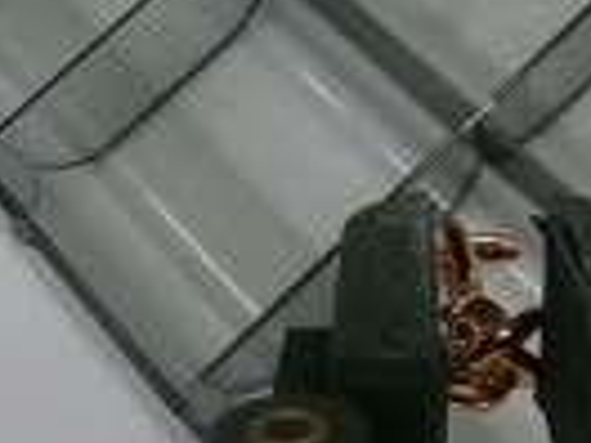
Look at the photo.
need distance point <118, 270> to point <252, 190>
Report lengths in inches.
Best guess: 1.2 inches.
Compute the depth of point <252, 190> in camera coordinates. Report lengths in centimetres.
I'd estimate 18.5 centimetres.
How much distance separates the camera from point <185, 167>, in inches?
About 7.5 inches.
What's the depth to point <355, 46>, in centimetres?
It's roughly 17.8 centimetres from the lens.
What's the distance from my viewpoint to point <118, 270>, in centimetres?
About 18.8 centimetres from the camera.
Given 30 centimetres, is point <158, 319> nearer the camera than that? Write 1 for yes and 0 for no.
1
